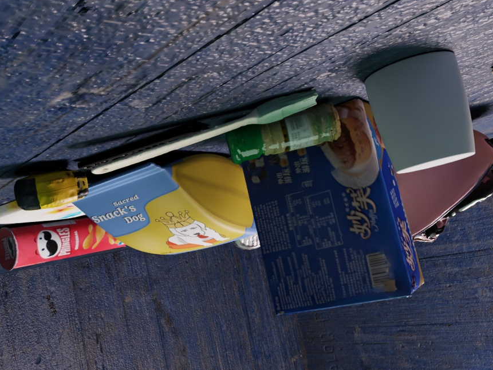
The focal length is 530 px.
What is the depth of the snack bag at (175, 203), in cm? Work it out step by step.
Edges: (76, 206), (243, 172)
Real size ≈ 21.4 cm
Size in pixels = √((243 − 76)² + (206 − 172)²) = 170 px
Distance = focal length × real size ÷ size in pixels = 530 × 21.4 ÷ 170 = 66.7 cm
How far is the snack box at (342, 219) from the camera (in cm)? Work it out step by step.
Edges: (341, 103), (390, 298)
Real size ≈ 22.3 cm
Size in pixels = √((390 − 341)² + (298 − 103)²) = 201 px
Distance = focal length × real size ÷ size in pixels = 530 × 22.3 ÷ 201 = 58.8 cm
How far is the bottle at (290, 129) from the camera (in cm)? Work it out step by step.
Edges: (228, 148), (339, 118)
Real size ≈ 11.4 cm
Size in pixels = √((339 − 228)² + (148 − 118)²) = 115 px
Distance = focal length × real size ÷ size in pixels = 530 × 11.4 ÷ 115 = 52.5 cm
